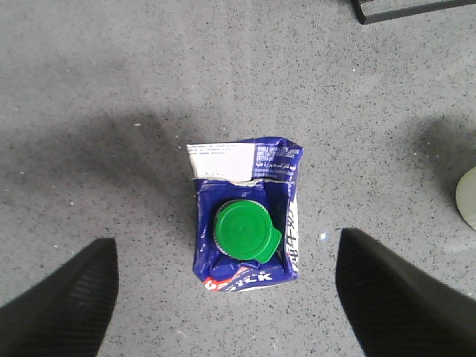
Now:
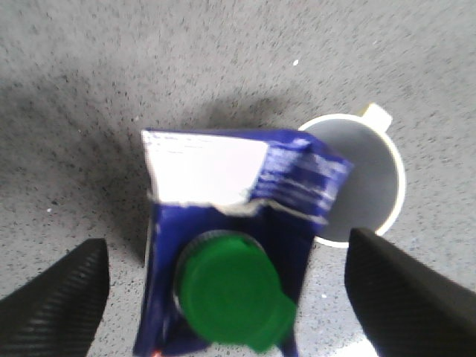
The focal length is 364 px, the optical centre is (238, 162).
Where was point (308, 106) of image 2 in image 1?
out of view
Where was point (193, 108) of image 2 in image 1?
[426, 121]
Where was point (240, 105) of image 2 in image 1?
[466, 126]
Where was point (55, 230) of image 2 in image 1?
[310, 184]
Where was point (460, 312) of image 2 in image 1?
on the gripper
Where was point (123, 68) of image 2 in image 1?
[376, 84]
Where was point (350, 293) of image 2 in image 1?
on the gripper
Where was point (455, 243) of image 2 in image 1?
out of view
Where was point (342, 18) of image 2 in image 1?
out of view
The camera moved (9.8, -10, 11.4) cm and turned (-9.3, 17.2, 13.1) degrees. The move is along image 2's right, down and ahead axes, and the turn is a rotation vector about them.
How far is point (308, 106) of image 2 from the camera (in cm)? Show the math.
In image 1: out of view, so can't triangulate
Depth by eye ≈ 34.2 cm
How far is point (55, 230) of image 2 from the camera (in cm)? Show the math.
In image 1: (310, 184)
Lens distortion: small
Without the rotation = (310, 184) rotated by (9.3, -17.2, -13.1) degrees = (197, 121)
Disparity in x = 197 - 55 = 142 px
Pixels from centre = 197 - 238 = -41 px
Depth = (focal length * move right - pixels from centre * move ahead) / disparity = (364 * 9.8 - (-41) * 11.4) / 142 = (3567.2 - (-467.4)) / 142 = 4034.6 / 142 = 28.4 cm
